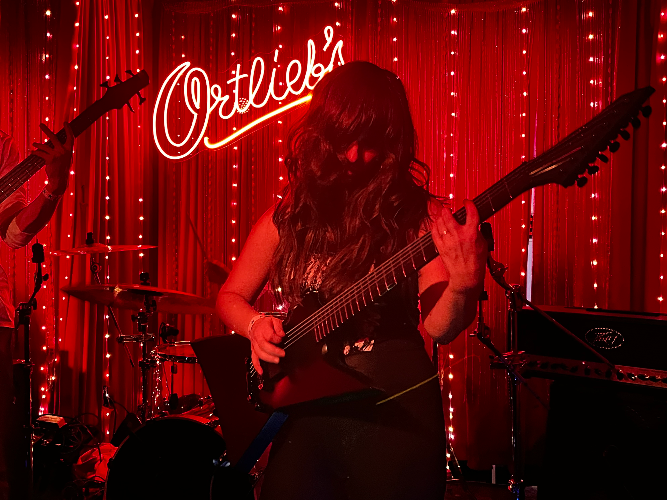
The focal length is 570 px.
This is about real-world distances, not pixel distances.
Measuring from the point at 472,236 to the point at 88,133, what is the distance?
3287 millimetres

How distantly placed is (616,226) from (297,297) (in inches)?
100

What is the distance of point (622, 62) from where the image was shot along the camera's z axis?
3.30 metres

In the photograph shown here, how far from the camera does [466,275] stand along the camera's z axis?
4.10ft

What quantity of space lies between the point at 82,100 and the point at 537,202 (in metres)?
3.00

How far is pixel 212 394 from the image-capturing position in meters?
1.82

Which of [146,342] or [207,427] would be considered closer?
[207,427]

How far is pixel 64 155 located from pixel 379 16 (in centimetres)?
219

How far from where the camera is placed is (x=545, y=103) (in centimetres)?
349

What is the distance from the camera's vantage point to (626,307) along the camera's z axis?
329 centimetres

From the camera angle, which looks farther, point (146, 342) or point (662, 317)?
point (146, 342)

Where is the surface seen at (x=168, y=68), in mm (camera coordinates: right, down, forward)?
(-1152, -1264, 3974)

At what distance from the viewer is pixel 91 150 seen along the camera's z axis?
149 inches

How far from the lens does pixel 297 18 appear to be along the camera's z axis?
3.80 metres

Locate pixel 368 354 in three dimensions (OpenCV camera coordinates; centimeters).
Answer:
(8, 25, 135)

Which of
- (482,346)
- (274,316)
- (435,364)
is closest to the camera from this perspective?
(274,316)

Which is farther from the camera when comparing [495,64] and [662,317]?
[495,64]

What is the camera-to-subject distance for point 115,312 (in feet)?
12.7

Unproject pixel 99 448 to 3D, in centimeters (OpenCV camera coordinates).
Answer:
(-144, 122, 351)

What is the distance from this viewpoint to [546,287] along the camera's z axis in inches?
137

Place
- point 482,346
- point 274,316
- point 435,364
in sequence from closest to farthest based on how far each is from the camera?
1. point 274,316
2. point 435,364
3. point 482,346

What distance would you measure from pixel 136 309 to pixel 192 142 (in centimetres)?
132

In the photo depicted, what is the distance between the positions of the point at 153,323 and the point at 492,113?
264 centimetres
